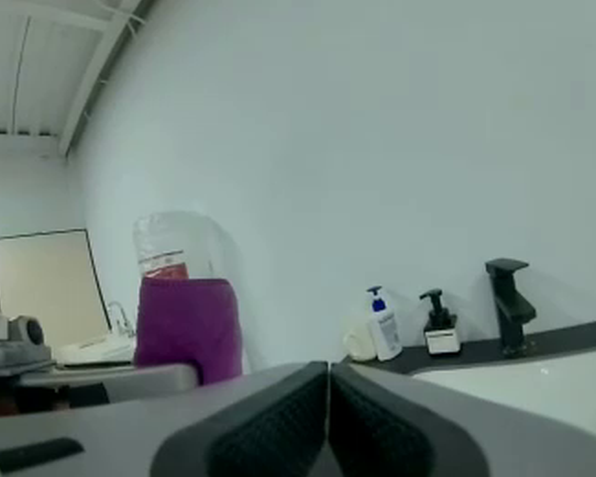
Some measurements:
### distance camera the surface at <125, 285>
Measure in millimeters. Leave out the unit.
1810

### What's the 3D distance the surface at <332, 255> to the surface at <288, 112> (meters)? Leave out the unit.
0.447

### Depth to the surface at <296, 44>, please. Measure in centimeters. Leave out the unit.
74.6

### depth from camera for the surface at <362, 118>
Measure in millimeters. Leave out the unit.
655

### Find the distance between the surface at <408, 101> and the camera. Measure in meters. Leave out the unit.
0.580

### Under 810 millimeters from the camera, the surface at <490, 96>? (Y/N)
Y.

